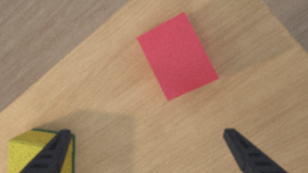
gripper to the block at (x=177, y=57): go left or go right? right
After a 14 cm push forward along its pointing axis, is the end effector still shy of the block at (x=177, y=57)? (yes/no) No
